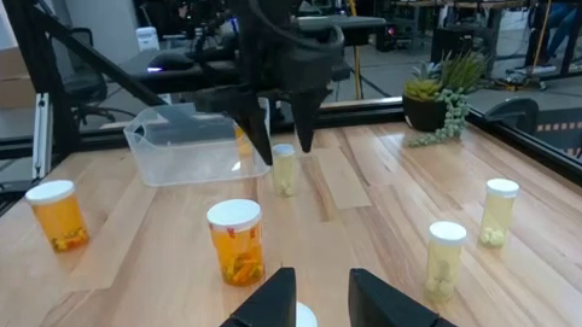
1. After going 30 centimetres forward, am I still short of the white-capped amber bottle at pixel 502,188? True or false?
false
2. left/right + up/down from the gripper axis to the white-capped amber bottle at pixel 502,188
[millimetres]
177 millimetres right, 43 millimetres down
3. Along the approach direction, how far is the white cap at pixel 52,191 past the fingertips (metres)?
around 0.282 metres
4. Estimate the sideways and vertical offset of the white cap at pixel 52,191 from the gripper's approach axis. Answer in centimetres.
25.3 centimetres left, 5.8 centimetres down
